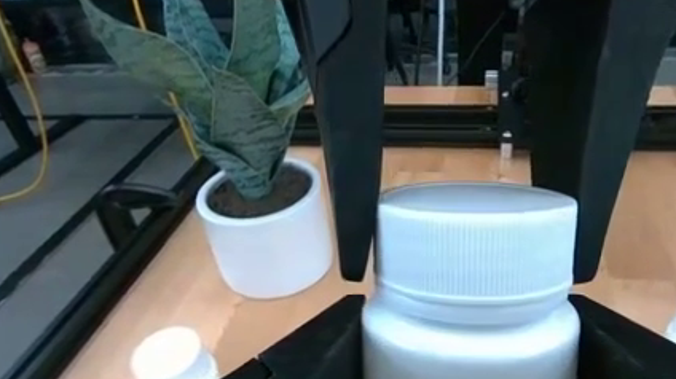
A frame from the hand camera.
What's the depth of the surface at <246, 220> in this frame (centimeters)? 36.4cm
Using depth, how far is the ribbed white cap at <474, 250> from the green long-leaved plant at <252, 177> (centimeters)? 30.8cm
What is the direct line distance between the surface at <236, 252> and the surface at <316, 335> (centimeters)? 30.4cm
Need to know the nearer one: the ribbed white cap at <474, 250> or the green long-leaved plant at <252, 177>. the ribbed white cap
